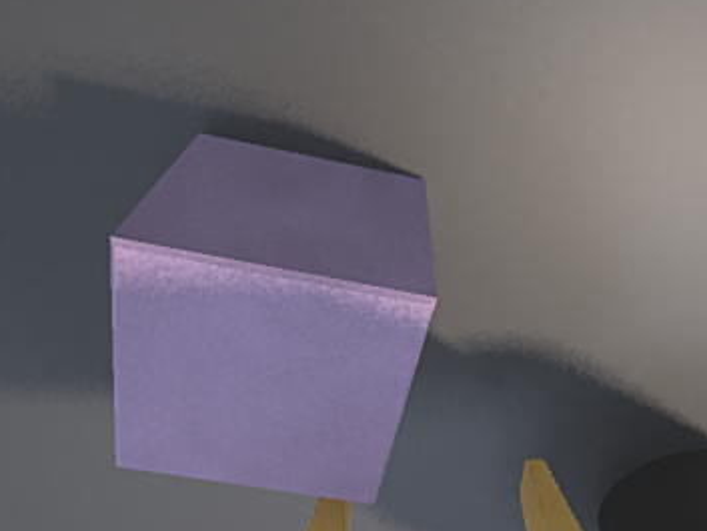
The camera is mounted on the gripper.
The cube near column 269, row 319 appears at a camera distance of 8.7 centimeters.
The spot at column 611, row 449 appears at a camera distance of 15.5 centimeters.
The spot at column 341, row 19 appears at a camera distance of 10.8 centimeters.
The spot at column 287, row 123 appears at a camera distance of 11.8 centimeters.
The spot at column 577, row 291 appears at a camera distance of 13.2 centimeters.
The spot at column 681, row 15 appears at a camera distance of 10.3 centimeters.
